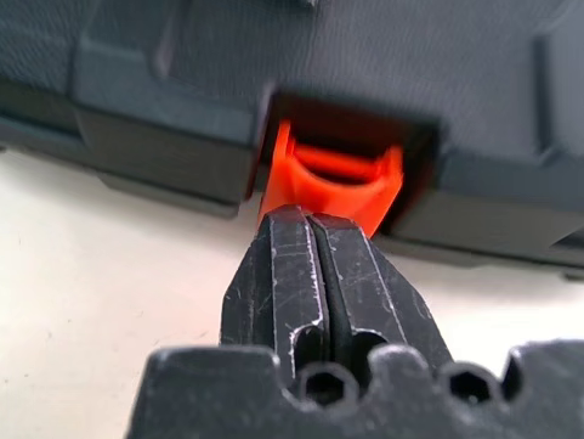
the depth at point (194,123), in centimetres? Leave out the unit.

9.7

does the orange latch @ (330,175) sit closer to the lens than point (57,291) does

yep

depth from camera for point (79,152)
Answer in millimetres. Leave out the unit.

117

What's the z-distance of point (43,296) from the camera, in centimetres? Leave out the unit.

13.7

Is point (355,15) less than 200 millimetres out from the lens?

yep

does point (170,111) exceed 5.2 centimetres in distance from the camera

yep

